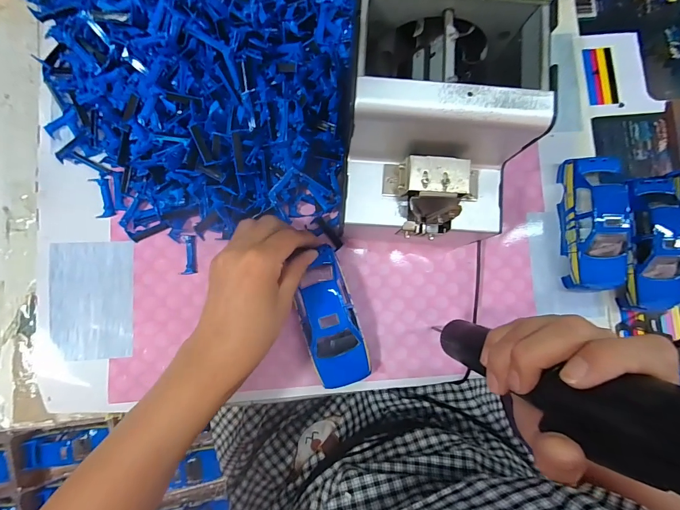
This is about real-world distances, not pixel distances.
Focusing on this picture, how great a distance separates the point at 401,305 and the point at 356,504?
0.18 meters

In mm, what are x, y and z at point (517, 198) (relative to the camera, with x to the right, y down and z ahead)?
(180, -57, 358)

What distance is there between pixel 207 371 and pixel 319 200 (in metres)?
0.18

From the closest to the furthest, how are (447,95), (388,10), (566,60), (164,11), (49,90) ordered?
(447,95), (388,10), (164,11), (49,90), (566,60)

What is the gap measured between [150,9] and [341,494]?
46.1 cm

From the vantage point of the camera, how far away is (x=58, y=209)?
32.8 cm

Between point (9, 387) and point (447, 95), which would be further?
point (9, 387)

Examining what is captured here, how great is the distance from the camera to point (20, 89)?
1.141ft

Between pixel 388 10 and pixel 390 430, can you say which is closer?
pixel 388 10

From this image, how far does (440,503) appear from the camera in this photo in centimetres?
26.6

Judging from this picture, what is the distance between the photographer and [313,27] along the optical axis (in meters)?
0.34

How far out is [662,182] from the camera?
335 mm

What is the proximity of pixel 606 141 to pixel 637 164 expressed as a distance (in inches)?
1.49

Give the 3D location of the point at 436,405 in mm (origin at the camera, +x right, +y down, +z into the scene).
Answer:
(128, 201, 468)

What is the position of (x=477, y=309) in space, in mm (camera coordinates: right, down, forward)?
(134, 53, 343)

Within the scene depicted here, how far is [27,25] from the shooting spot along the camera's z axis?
1.149 ft

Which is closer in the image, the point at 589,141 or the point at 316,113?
the point at 316,113

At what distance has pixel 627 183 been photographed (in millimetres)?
336

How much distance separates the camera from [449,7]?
9.27 inches

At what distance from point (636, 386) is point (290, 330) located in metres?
0.26

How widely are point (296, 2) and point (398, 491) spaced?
0.46 m

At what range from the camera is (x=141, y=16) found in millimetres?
304

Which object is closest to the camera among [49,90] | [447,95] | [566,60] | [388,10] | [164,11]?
[447,95]
